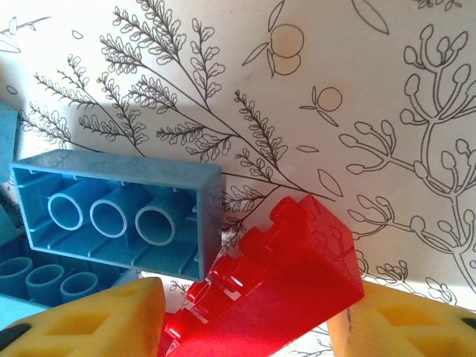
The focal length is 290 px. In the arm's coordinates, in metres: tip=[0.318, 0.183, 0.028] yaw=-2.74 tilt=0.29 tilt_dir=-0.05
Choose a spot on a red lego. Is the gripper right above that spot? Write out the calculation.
Red lego: pixel (294, 275)
Going straight down, the gripper lands at: (243, 288)
Error right in the image ≈ 0.017 m
Error up in the image ≈ 0.019 m
Image right, in the arm's axes = (cos(yaw), sin(yaw)) = (cos(-2.74), sin(-2.74)) = (-0.920, -0.391)
Image up, in the arm's axes = (-sin(yaw), cos(yaw)) = (0.391, -0.920)
Move = error right × image right + error up × image up = 0.017 × (-0.920, -0.391) + 0.019 × (0.391, -0.920) = (-0.008, -0.024) m
New position = tip + move = (0.318, 0.183) + (-0.008, -0.024) = (0.310, 0.159) m
Distance to move = √((-0.008)² + (-0.024)²) = 0.025 m
Lined up (within 0.02 m)? 0.025 ≥ 0.02, so no
